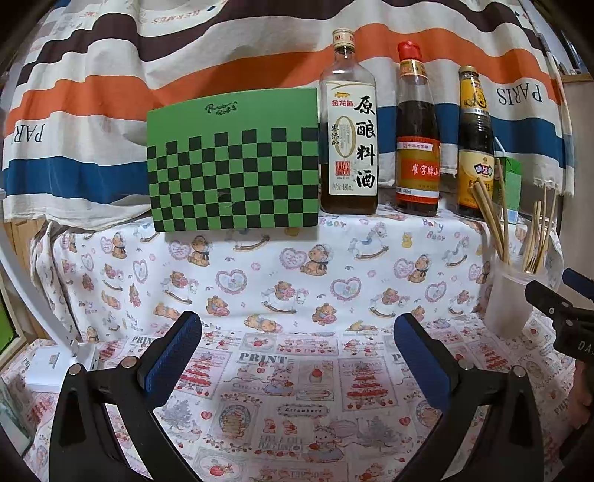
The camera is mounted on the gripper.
Tell me the distance between the camera and the green checkered box at <234, 163>. (in cm) No need to be exact. Spell it out.
=> nineteen centimetres
Tell me the distance between the camera and point <277, 282>. (in cm) No need to be exact. Spell it out.
=> twenty-six centimetres
Tell me the distance between the camera and point <335, 307>. (in cm) No need to be exact. Spell it out.
=> twenty-seven centimetres
Tell me the distance between the camera and point <283, 273>. (in cm) No need to be exact. Spell it out.
=> twenty-five centimetres
Tell me the distance between the camera and point <117, 351>. (in cm) No need to be exact. Spell it out.
=> twenty-three centimetres
